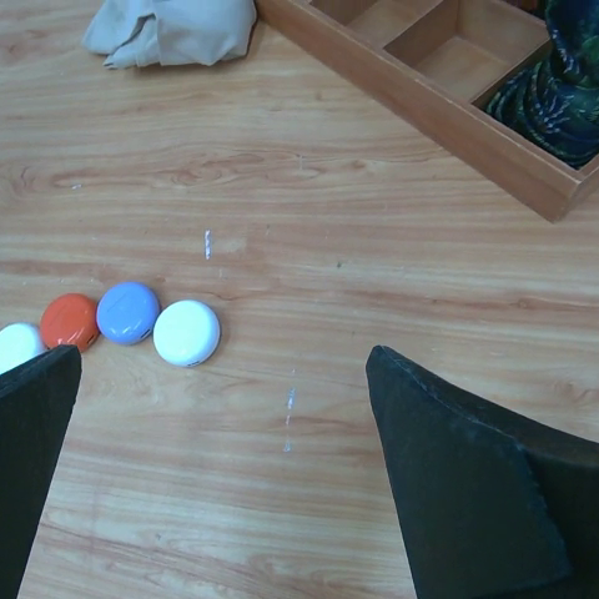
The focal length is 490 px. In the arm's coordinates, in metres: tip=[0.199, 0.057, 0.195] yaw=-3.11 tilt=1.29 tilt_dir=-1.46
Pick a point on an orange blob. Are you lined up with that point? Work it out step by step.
Orange blob: at (68, 323)
Going straight down, the gripper lands at: (306, 437)
Offset right in the picture ≈ -0.176 m
Offset up in the picture ≈ 0.088 m
Picture right, in the arm's axes = (cos(yaw), sin(yaw)) = (cos(-3.11), sin(-3.11)) = (-1.000, -0.032)
Picture up, in the arm's axes = (-sin(yaw), cos(yaw)) = (0.032, -1.000)
Move = offset right × picture right + offset up × picture up = -0.176 × (-1.000, -0.032) + 0.088 × (0.032, -1.000) = (0.179, -0.082) m
New position = tip + move = (0.199, 0.057) + (0.179, -0.082) = (0.378, -0.025) m
Length of the move = √(0.179² + (-0.082)²) = 0.197 m
Lined up (within 0.02 m)? 0.197 ≥ 0.02, so no
